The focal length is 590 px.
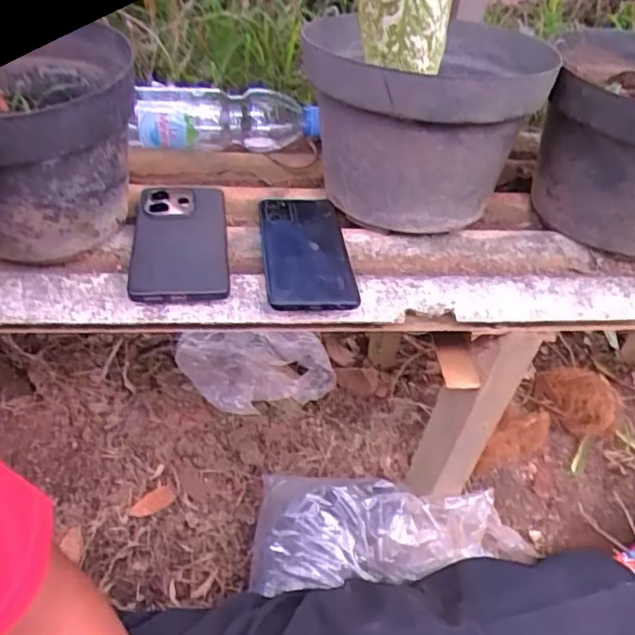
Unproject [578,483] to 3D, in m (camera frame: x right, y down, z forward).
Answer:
(0.407, 0.258, 0.920)

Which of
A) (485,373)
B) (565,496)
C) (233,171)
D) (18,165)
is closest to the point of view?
(18,165)

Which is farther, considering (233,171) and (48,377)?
(48,377)

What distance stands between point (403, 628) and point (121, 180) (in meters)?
0.463

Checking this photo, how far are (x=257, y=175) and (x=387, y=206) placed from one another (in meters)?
0.187

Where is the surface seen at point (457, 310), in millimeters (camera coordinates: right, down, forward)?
(120, -6, 505)

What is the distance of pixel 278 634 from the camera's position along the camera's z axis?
52.2cm

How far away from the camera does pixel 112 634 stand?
442 millimetres

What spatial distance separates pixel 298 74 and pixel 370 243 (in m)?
1.285

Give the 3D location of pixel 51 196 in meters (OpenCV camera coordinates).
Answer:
(-0.201, -0.092, 0.446)

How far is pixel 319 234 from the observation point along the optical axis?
1.752 ft

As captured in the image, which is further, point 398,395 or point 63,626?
point 398,395

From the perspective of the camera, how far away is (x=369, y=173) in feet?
1.716

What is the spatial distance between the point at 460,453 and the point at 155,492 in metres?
0.440

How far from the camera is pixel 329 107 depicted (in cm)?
51.4

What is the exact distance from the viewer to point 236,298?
1.587 ft

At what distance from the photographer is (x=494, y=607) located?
2.008ft

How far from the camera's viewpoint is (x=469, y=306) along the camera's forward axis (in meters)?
0.506

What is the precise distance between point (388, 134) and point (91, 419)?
2.269 feet

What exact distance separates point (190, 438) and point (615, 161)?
697mm

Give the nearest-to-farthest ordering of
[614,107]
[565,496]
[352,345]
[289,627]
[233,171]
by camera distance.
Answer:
[614,107], [289,627], [233,171], [565,496], [352,345]

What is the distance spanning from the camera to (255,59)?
6.122 feet

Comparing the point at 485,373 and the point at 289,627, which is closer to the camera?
the point at 289,627
